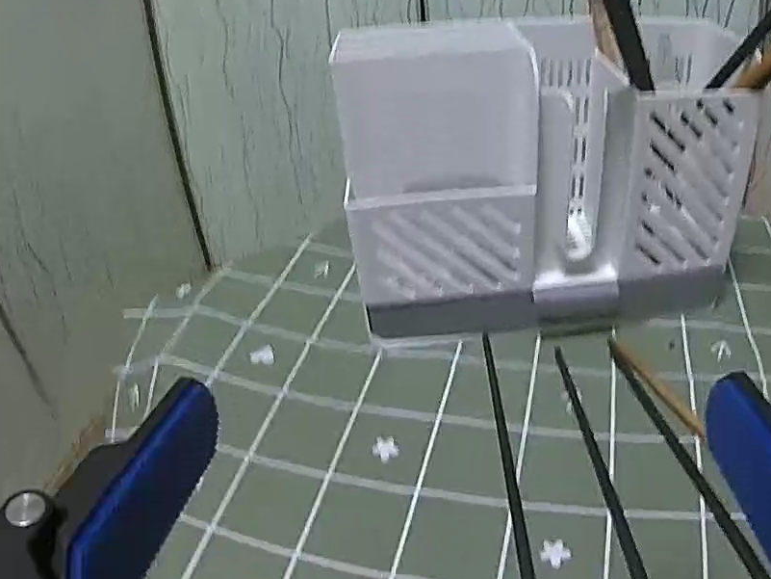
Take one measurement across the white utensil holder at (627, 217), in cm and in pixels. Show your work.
Actual span ≈ 19.3 cm
Edge pixels: (544, 19), (561, 330)
Span in pixels = √((561 − 544)² + (330 − 19)²) = 311 px
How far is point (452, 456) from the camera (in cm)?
29.4
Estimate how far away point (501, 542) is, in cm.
24.9
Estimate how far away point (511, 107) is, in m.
0.303
